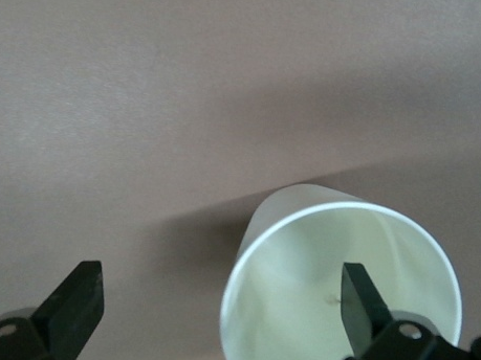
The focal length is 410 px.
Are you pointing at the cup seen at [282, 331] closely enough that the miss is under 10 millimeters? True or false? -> False
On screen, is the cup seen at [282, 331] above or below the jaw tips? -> In the image, the cup seen at [282, 331] is below the jaw tips.
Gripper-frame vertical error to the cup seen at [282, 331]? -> The gripper should go 26 millimeters down.
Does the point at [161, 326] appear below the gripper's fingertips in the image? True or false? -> True.
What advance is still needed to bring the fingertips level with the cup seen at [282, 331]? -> 10 millimeters more.
